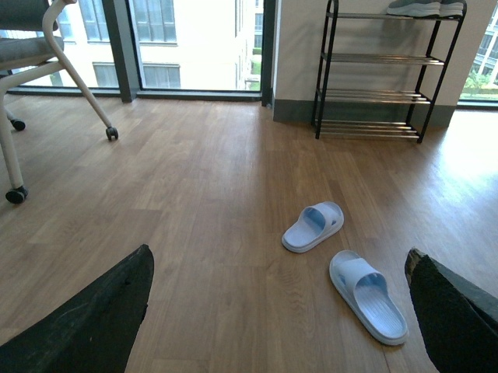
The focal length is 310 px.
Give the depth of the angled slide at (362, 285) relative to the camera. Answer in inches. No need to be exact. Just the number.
26
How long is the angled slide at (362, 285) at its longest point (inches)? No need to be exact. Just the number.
9
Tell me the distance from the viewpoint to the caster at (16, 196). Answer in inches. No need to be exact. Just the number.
38
